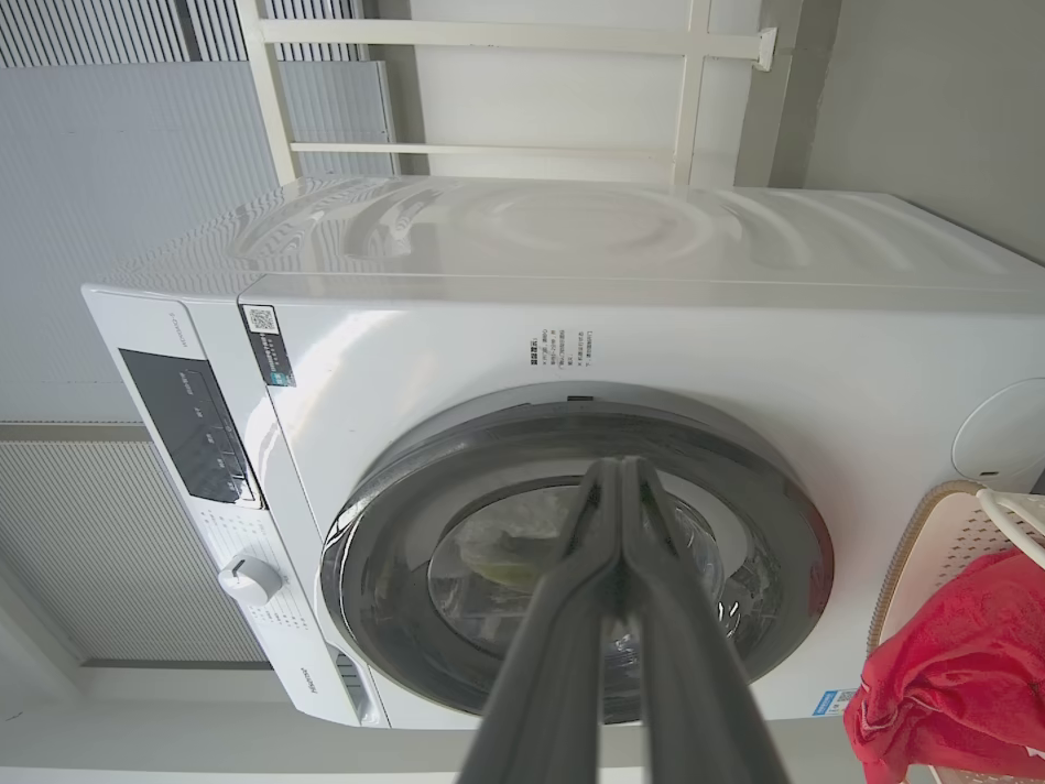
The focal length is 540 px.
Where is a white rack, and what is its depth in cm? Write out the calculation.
Location: (699, 44)
Edges: (256, 88), (700, 88)
Size in pixels = 700 - 256 = 444 px
Actual size: about 70.3 cm
Distance from the camera = focal length * actual size / size in pixels = 540 * 70.3 / 444 = 85.5 cm
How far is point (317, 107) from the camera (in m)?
0.890
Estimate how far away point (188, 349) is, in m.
0.371
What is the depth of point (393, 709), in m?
0.637
